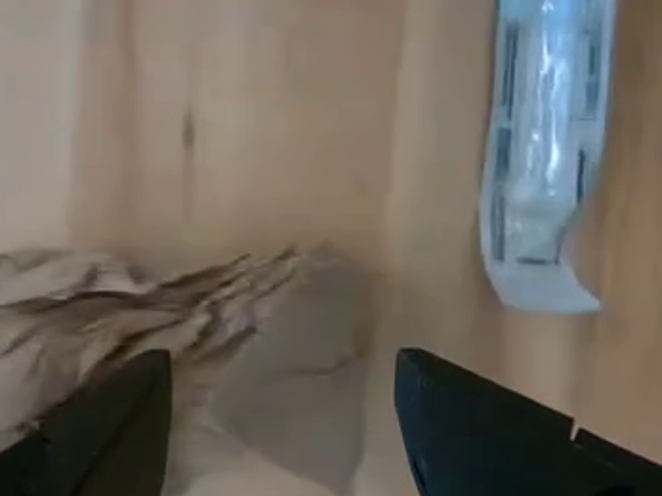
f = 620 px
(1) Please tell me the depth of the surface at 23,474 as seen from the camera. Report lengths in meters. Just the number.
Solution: 0.058
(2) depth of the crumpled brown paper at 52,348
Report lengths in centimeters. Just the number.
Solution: 14.2
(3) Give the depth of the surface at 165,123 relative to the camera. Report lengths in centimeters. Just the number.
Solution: 16.0
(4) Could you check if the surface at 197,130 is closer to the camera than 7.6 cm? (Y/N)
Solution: N.
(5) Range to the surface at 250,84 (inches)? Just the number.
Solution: 6.5
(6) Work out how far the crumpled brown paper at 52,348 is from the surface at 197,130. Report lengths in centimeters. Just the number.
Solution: 6.7
